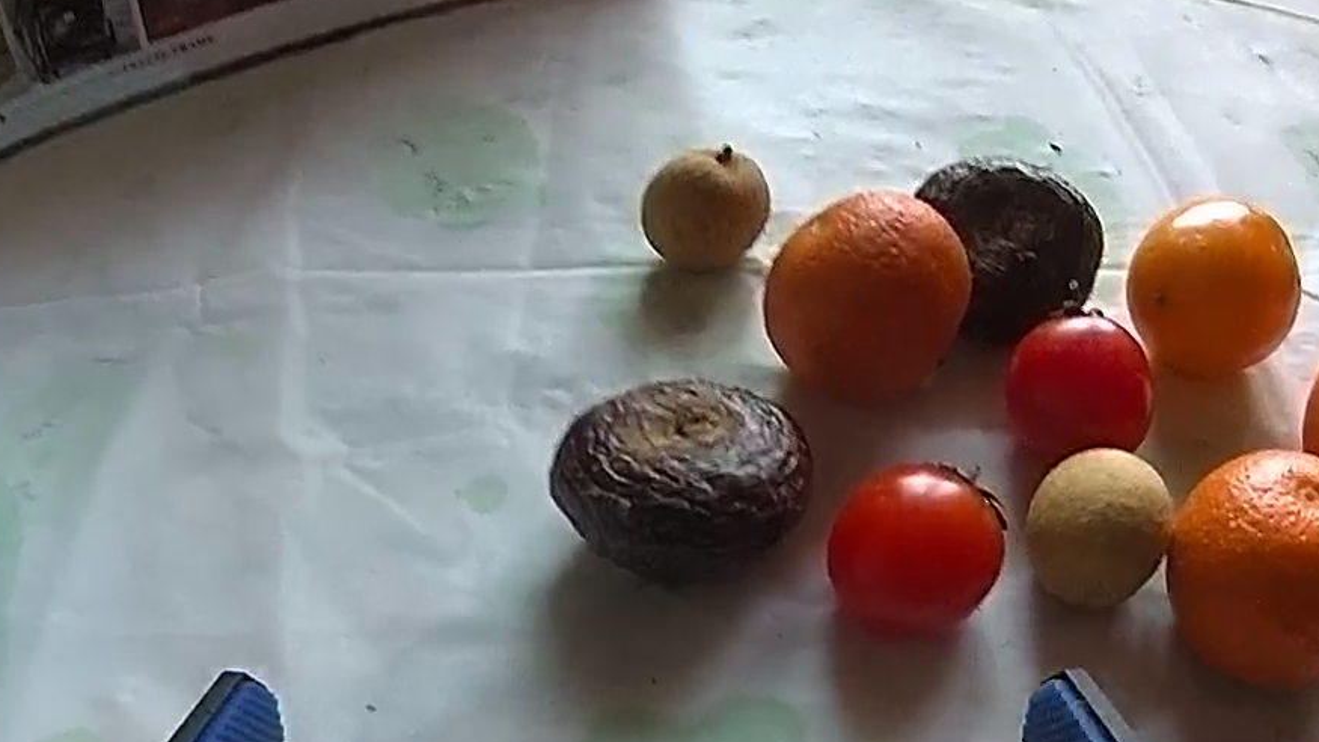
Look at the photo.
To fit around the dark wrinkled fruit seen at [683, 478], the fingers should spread 40 mm.
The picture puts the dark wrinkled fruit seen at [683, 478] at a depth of 136 mm.
